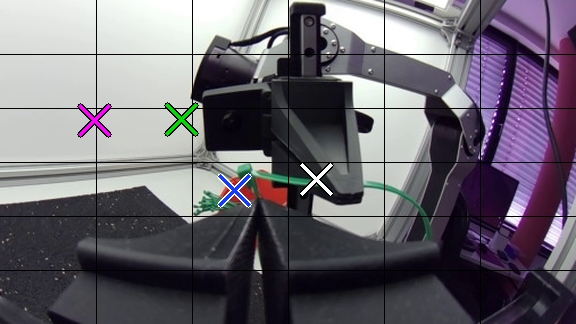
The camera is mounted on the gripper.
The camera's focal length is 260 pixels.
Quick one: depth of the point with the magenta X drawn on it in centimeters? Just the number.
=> 50.7
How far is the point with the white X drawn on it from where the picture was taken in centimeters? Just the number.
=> 10.9
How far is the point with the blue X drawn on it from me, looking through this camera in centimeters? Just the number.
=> 63.7
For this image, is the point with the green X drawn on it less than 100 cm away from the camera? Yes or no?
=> yes
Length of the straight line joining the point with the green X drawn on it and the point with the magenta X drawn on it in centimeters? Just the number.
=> 32.4
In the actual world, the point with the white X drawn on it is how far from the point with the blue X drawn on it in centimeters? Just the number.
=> 55.2
